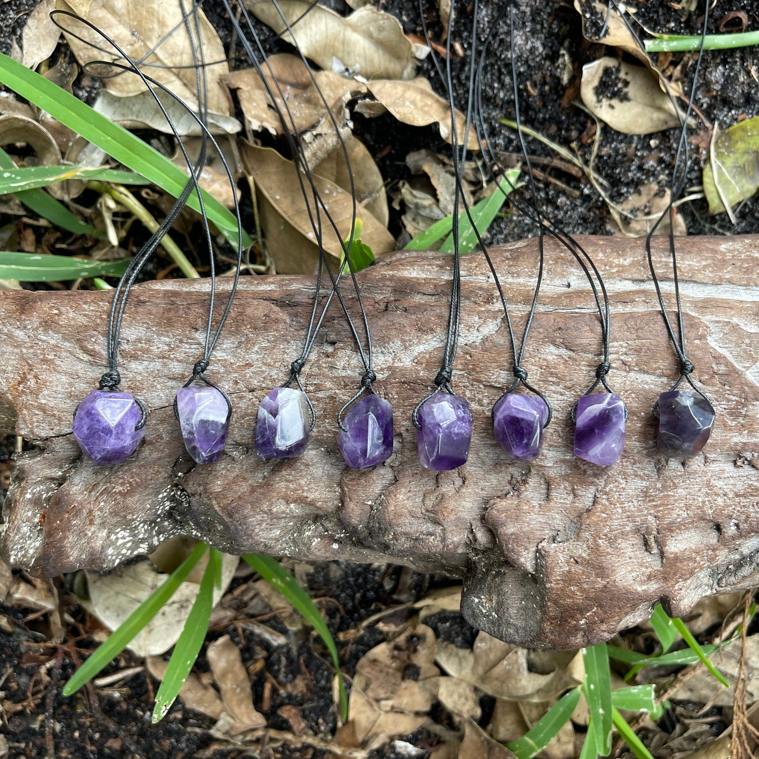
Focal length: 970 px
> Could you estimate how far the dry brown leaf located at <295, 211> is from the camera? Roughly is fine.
roughly 35cm
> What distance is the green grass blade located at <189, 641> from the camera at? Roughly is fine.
roughly 33cm
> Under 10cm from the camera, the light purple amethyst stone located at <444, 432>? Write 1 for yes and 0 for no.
0
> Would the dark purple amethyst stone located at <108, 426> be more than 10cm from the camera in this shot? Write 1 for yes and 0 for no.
1
